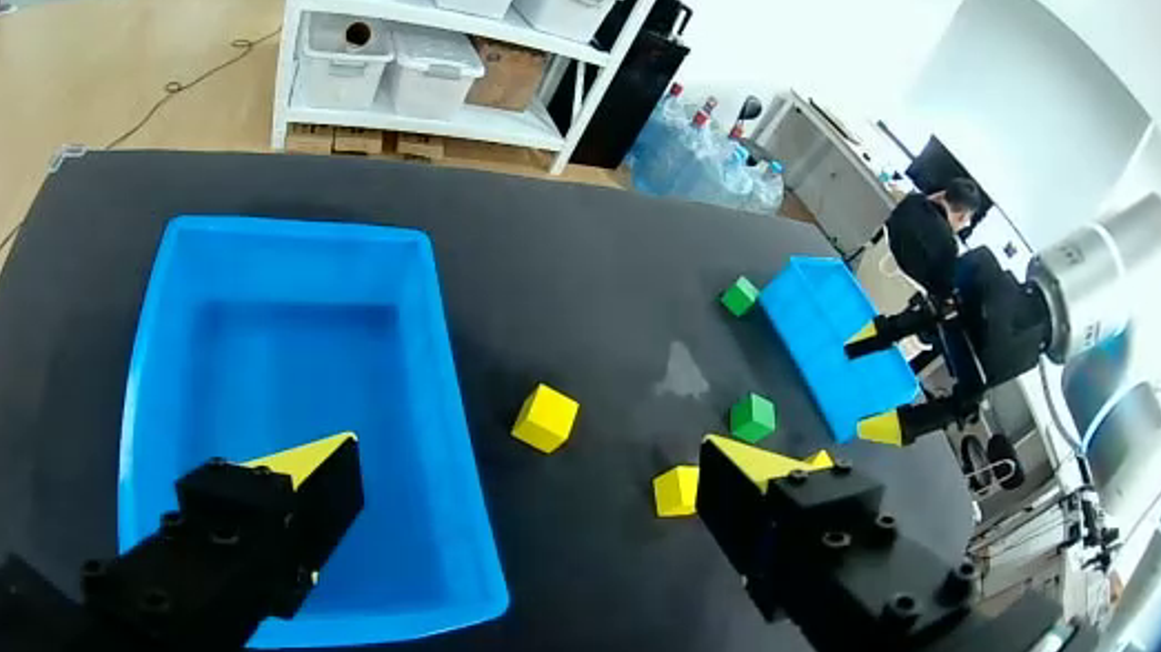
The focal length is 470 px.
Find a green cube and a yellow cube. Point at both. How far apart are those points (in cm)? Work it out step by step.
Green cube: at (751, 418), depth ≈ 36.2 cm
Yellow cube: at (542, 426), depth ≈ 28.4 cm
Gap in the image plane ≈ 18.9 cm
Depth gap = 36.2 - 28.4 = 7.8 cm
Straight-line distance = sqrt(gap in the image plane^2 + depth gap^2) = sqrt(18.9^2 + 7.8^2) = 20.4 cm
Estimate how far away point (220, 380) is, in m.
0.238
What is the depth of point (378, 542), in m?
0.221
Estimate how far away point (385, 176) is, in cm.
41.8
